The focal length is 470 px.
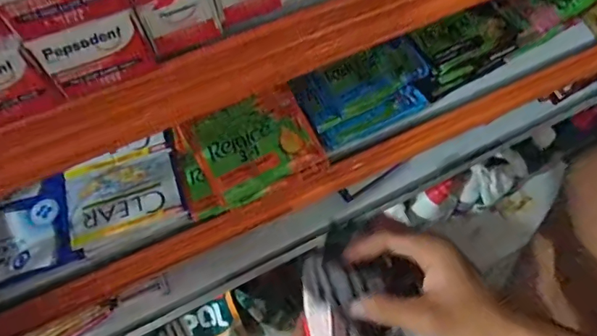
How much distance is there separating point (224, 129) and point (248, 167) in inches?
1.44

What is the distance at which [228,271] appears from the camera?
1.799ft

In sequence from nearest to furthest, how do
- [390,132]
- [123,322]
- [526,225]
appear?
[390,132]
[123,322]
[526,225]

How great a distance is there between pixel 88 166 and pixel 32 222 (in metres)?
0.062

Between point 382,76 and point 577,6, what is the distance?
21.2 cm

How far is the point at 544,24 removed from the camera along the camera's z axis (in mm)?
437

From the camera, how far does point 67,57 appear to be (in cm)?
18.7

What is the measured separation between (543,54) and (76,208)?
0.466 meters

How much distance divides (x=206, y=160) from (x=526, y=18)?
1.051ft

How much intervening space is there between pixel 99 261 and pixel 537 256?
19.49 inches

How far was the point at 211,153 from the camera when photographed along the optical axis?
37.5 cm

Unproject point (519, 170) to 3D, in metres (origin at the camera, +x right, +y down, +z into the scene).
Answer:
(0.341, 0.004, 0.719)

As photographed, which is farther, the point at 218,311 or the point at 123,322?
the point at 218,311

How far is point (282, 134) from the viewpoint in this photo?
375 millimetres

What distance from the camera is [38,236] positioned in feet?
1.224

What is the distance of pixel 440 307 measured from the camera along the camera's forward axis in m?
0.350

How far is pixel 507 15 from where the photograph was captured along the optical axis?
43.3 centimetres

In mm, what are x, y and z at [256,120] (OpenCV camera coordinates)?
(-34, -38, 378)

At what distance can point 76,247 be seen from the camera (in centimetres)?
36.0

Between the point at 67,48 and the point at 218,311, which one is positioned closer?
the point at 67,48

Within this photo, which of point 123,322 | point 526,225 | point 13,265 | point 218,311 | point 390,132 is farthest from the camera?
point 526,225

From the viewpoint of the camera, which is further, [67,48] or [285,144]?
[285,144]

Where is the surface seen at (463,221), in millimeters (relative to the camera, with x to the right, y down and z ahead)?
(314, 101, 888)
